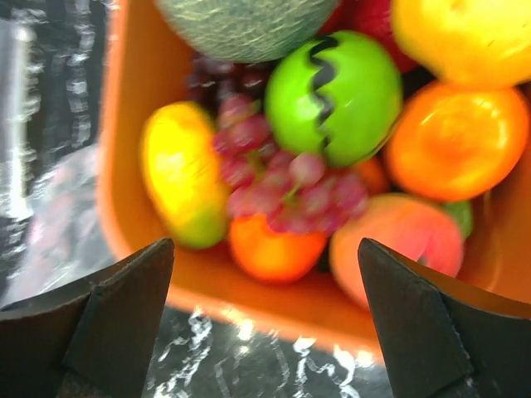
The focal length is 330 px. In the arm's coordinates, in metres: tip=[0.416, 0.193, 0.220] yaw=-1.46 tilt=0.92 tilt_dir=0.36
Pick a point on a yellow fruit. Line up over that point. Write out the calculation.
Yellow fruit: at (187, 190)
Spot straight below the gripper: (292, 235)
Error right in the picture ~ -0.074 m
Error up in the picture ~ 0.029 m
Picture right, in the arm's axes = (cos(yaw), sin(yaw)) = (cos(-1.46), sin(-1.46)) = (0.111, -0.994)
Picture up, in the arm's axes = (-sin(yaw), cos(yaw)) = (0.994, 0.111)
Move = error right * picture right + error up * picture up = -0.074 * (0.111, -0.994) + 0.029 * (0.994, 0.111) = (0.021, 0.077) m
Goal = tip + move = (0.416, 0.193) + (0.021, 0.077) = (0.437, 0.270) m
Length of the move = sqrt(0.021**2 + 0.077**2) = 0.080 m
Lined up to begin with (within 0.02 m)? 0.080 >= 0.02, so no
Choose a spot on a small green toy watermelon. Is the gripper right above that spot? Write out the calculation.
Small green toy watermelon: at (334, 91)
Spot straight below the gripper: (292, 235)
Error right in the picture ~ 0.029 m
Error up in the picture ~ 0.079 m
Picture right, in the arm's axes = (cos(yaw), sin(yaw)) = (cos(-1.46), sin(-1.46)) = (0.111, -0.994)
Picture up, in the arm's axes = (-sin(yaw), cos(yaw)) = (0.994, 0.111)
Move = error right * picture right + error up * picture up = 0.029 * (0.111, -0.994) + 0.079 * (0.994, 0.111) = (0.082, -0.020) m
Goal = tip + move = (0.416, 0.193) + (0.082, -0.020) = (0.498, 0.173) m
Length of the move = sqrt(0.082**2 + (-0.020)**2) = 0.084 m
Lined up (within 0.02 m)? 0.084 >= 0.02, so no
